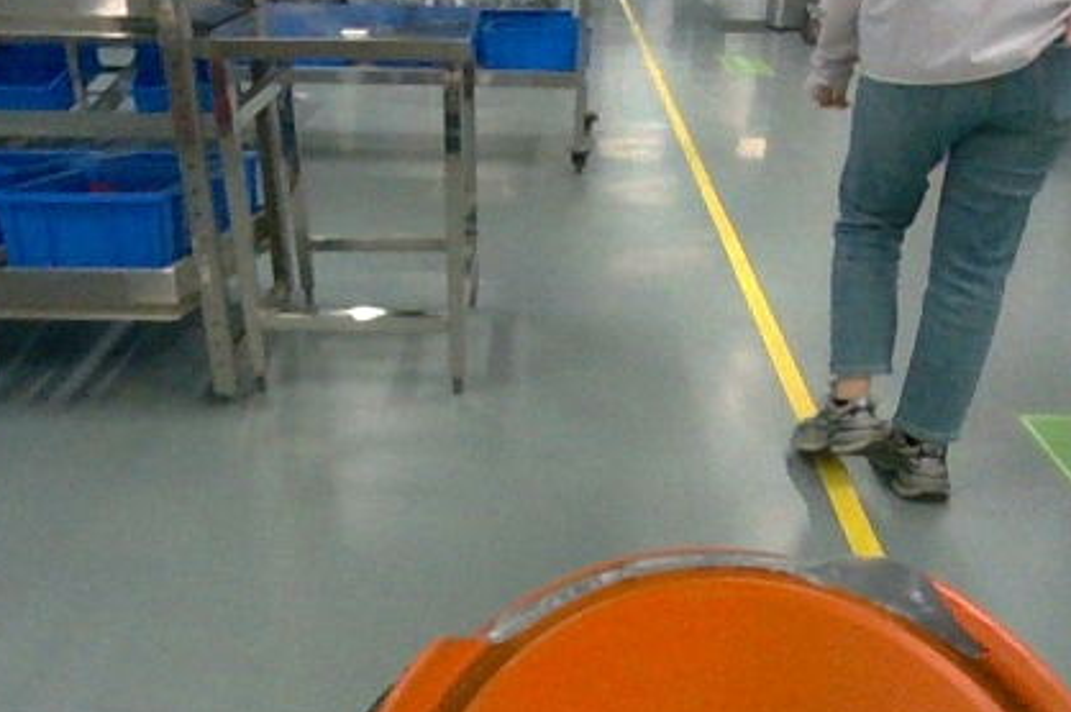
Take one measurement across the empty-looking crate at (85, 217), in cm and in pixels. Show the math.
Actual size: about 35.1 cm
Edges: (4, 228), (182, 206)
Apparent size = sqrt((182 - 4)^2 + (228 - 206)^2) = 179 px
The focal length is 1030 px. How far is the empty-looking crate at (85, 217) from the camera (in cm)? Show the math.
Distance = focal length * actual size / apparent size = 1030 * 35.1 / 179 = 202.0 cm
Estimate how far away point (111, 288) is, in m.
2.08
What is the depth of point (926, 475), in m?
2.00
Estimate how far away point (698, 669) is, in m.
0.07
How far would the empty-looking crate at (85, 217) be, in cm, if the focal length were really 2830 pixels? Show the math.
Distance = focal length * actual size / apparent size = 2830 * 35.1 / 179 = 554.9 cm
